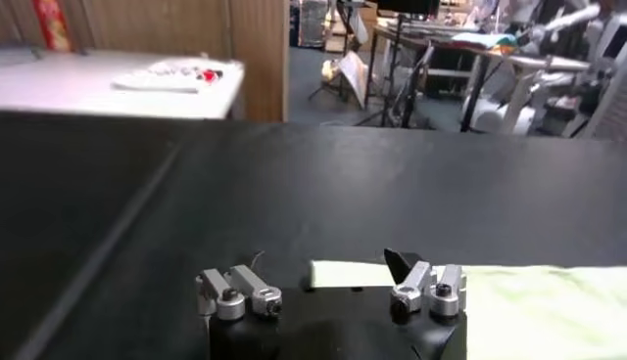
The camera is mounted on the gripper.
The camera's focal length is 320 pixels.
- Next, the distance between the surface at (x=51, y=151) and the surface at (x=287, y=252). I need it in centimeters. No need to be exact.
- I'd say 39 cm.
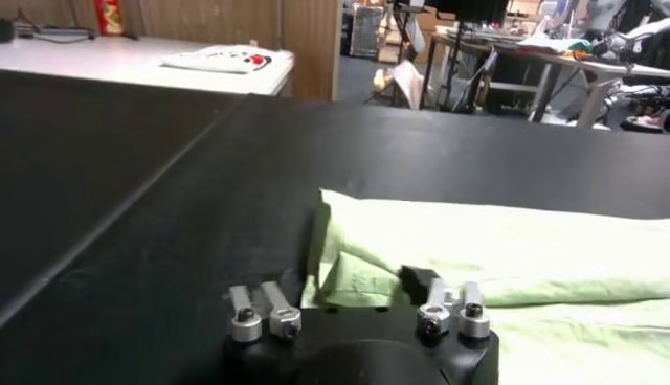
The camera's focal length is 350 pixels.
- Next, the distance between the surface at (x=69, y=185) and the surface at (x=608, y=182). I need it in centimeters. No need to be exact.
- I'd say 58 cm.
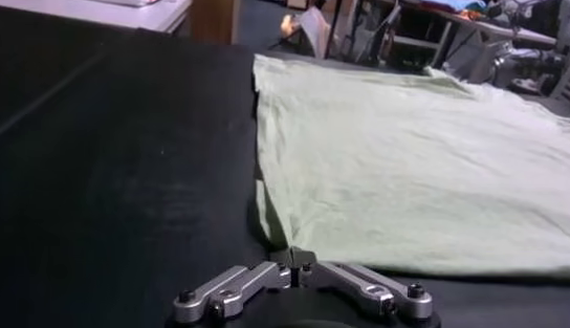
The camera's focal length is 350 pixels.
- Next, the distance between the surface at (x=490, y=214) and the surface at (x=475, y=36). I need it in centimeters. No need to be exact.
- I'd say 345 cm.
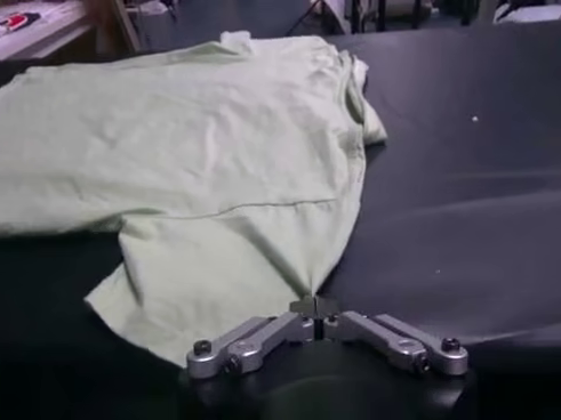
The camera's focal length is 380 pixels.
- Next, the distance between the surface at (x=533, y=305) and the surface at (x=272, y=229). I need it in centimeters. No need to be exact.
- I'd say 18 cm.
